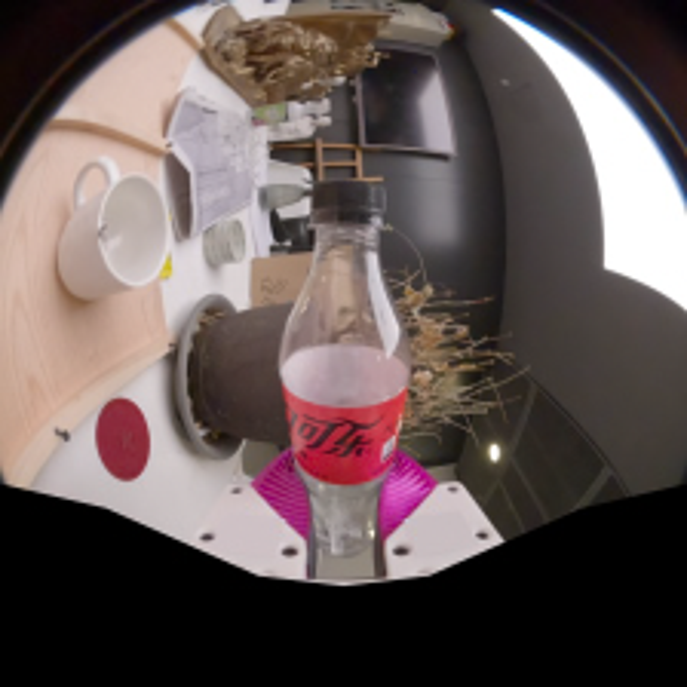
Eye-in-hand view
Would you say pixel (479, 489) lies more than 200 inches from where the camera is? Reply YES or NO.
NO
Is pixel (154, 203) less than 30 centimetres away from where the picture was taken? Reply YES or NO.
YES
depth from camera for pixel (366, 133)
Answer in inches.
70.9 inches
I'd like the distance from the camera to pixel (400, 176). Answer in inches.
80.4 inches
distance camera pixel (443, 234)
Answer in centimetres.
225.8 centimetres
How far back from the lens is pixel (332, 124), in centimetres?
182.2 centimetres
